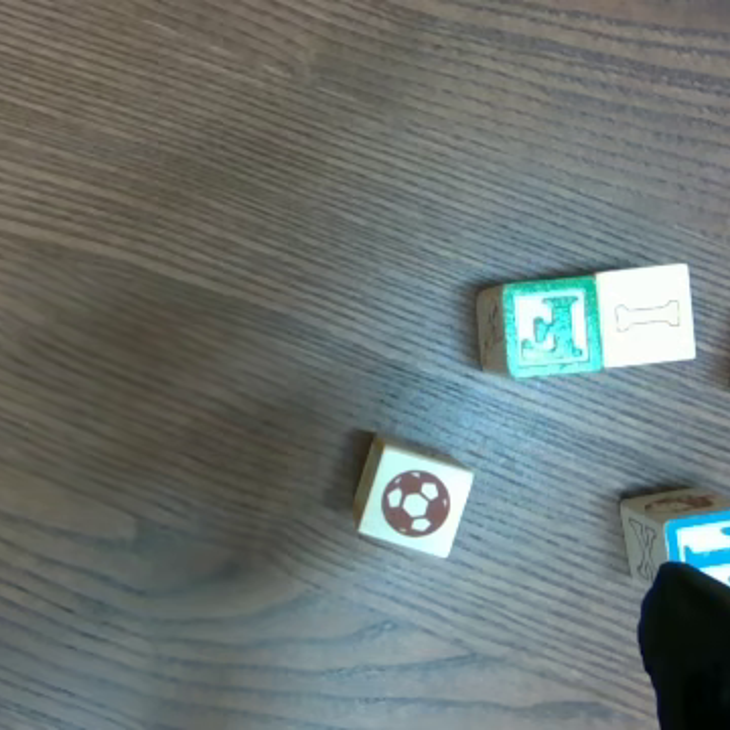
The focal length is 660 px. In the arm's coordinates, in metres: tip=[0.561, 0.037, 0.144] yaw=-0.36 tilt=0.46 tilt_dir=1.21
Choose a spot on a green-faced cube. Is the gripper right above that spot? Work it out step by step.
Green-faced cube: at (546, 327)
Spot straight below the gripper: (286, 459)
Error right in the image ≈ 0.081 m
Error up in the image ≈ 0.048 m
Image right, in the arm's axes = (cos(yaw), sin(yaw)) = (cos(-0.36), sin(-0.36)) = (0.936, -0.352)
Image up, in the arm's axes = (-sin(yaw), cos(yaw)) = (0.352, 0.936)
Move = error right × image right + error up × image up = 0.081 × (0.936, -0.352) + 0.048 × (0.352, 0.936) = (0.093, 0.016) m
Target = tip + move = (0.561, 0.037) + (0.093, 0.016) = (0.654, 0.053) m
Length of the move = √(0.093² + 0.016²) = 0.094 m
Lined up (within 0.02 m)? 0.094 ≥ 0.02, so no
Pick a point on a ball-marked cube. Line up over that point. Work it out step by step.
Ball-marked cube: at (414, 499)
Spot straight below the gripper: (286, 459)
Error right in the image ≈ 0.041 m
Error up in the image ≈ -0.008 m
Image right, in the arm's axes = (cos(yaw), sin(yaw)) = (cos(-0.36), sin(-0.36)) = (0.936, -0.352)
Image up, in the arm's axes = (-sin(yaw), cos(yaw)) = (0.352, 0.936)
Move = error right × image right + error up × image up = 0.041 × (0.936, -0.352) + (-0.008) × (0.352, 0.936) = (0.036, -0.022) m
Target = tip + move = (0.561, 0.037) + (0.036, -0.022) = (0.597, 0.015) m
Length of the move = √(0.036² + (-0.022)²) = 0.042 m
Already lined up (within 0.02 m)? 0.042 ≥ 0.02, so no
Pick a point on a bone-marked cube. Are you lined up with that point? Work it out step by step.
Bone-marked cube: at (649, 319)
Spot straight below the gripper: (286, 459)
Error right in the image ≈ 0.115 m
Error up in the image ≈ 0.051 m
Image right, in the arm's axes = (cos(yaw), sin(yaw)) = (cos(-0.36), sin(-0.36)) = (0.936, -0.352)
Image up, in the arm's axes = (-sin(yaw), cos(yaw)) = (0.352, 0.936)
Move = error right × image right + error up × image up = 0.115 × (0.936, -0.352) + 0.051 × (0.352, 0.936) = (0.126, 0.007) m
Target = tip + move = (0.561, 0.037) + (0.126, 0.007) = (0.687, 0.044) m
Length of the move = √(0.126² + 0.007²) = 0.126 m
Lined up (within 0.02 m)? 0.126 ≥ 0.02, so no
